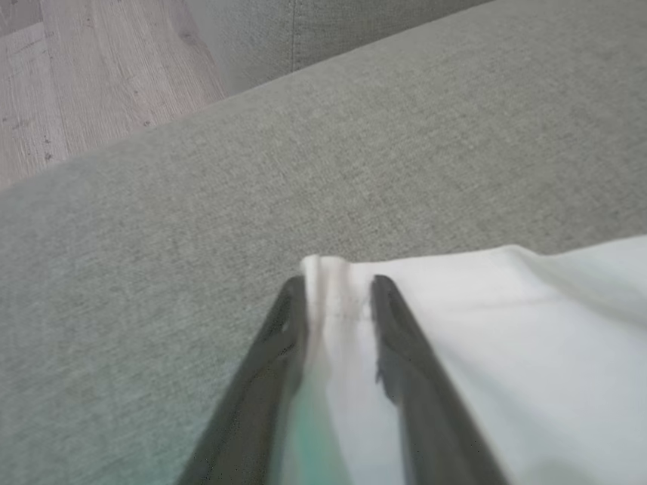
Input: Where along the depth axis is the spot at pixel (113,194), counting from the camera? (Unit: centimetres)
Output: 13.0
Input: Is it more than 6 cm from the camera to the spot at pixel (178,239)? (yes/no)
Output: Yes
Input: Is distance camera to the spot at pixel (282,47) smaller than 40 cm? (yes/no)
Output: Yes
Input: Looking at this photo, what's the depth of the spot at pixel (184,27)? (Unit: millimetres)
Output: 688
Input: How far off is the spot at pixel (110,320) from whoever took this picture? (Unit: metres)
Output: 0.102
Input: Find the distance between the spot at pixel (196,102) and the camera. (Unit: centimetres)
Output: 62.2
